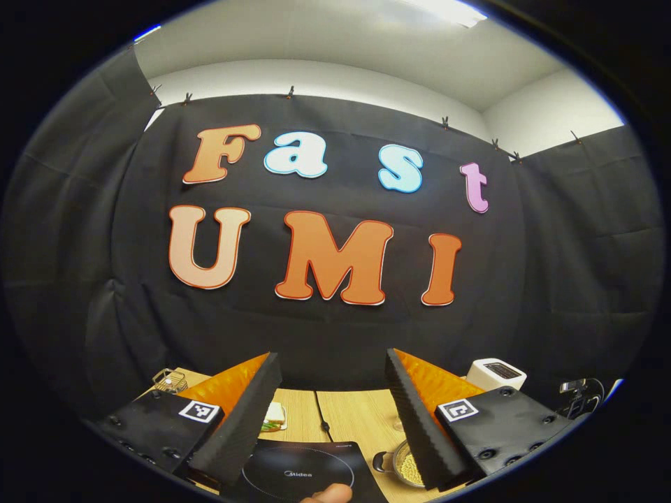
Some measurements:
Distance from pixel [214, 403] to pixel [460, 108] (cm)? Approximately 297.8 centimeters.
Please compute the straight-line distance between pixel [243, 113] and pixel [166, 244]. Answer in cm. About 74.9 centimeters apart.
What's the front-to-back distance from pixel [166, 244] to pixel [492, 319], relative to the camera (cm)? Something like 13.7 centimeters.
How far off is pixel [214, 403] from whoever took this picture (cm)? Looks like 6.8 centimeters.
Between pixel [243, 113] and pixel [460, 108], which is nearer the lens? Pixel [243, 113] is closer to the camera.
